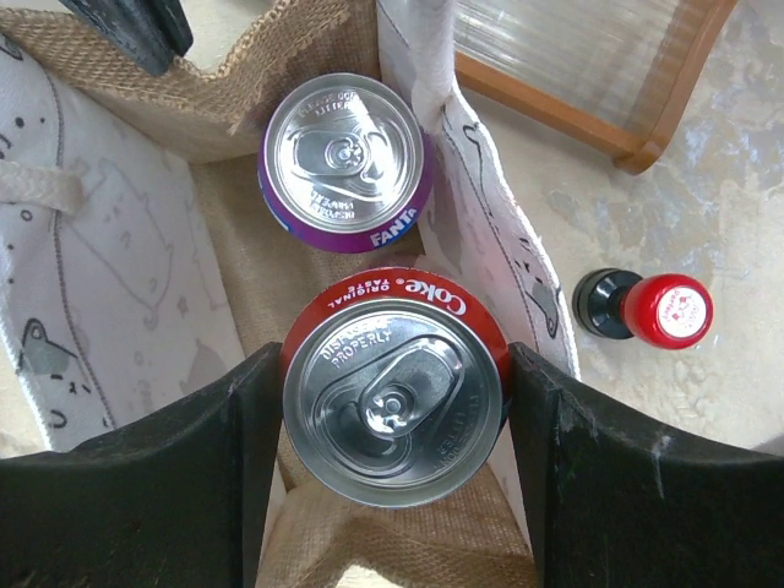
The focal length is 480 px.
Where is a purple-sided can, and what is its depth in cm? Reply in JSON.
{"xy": [344, 153], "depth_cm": 16.3}
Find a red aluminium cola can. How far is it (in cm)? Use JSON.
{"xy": [398, 364], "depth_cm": 11.5}
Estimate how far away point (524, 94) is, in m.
0.249
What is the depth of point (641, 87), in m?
0.281
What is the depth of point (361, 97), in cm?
16.3
